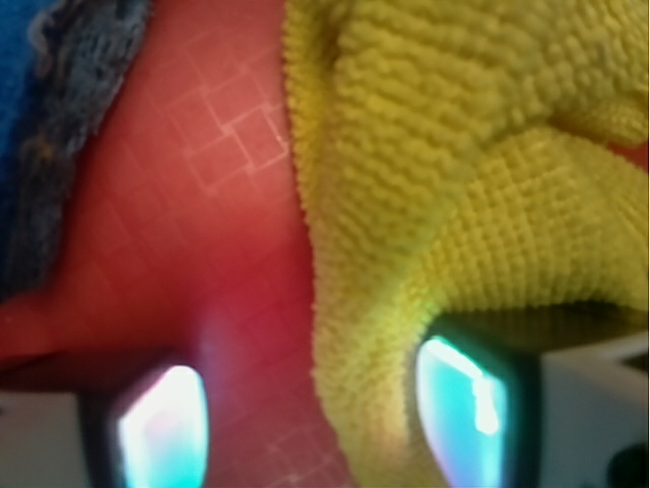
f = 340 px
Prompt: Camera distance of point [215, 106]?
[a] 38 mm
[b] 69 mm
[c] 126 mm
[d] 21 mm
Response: [b] 69 mm

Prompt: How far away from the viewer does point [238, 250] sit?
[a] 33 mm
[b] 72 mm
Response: [b] 72 mm

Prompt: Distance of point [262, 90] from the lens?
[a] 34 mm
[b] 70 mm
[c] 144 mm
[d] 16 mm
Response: [b] 70 mm

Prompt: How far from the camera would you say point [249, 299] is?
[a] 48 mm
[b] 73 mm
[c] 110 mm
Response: [b] 73 mm

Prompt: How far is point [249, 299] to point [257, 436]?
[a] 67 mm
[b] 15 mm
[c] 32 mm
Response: [c] 32 mm

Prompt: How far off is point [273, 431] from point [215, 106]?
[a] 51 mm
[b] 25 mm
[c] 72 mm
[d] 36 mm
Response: [c] 72 mm

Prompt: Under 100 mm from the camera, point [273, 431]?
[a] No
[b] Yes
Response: [b] Yes

